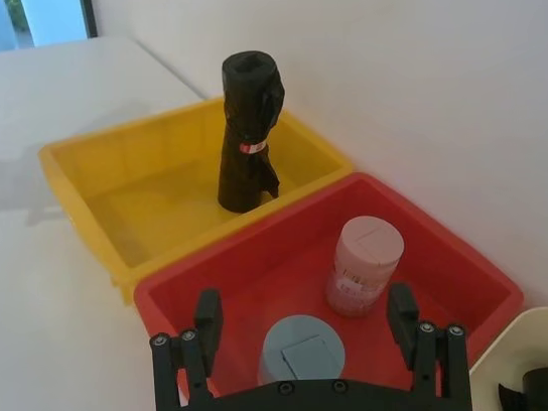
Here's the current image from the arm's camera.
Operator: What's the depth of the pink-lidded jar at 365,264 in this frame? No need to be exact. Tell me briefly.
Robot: The camera sees the pink-lidded jar at 365,264 at a depth of 0.29 metres.
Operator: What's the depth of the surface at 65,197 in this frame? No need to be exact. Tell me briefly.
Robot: The camera sees the surface at 65,197 at a depth of 0.32 metres.
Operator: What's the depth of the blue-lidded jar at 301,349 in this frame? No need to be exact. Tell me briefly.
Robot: The camera sees the blue-lidded jar at 301,349 at a depth of 0.23 metres.
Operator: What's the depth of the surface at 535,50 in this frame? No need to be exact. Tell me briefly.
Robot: The camera sees the surface at 535,50 at a depth of 0.25 metres.
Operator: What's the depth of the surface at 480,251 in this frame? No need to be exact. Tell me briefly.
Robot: The camera sees the surface at 480,251 at a depth of 0.33 metres.
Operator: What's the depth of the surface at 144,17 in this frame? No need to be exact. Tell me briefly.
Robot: The camera sees the surface at 144,17 at a depth of 0.63 metres.
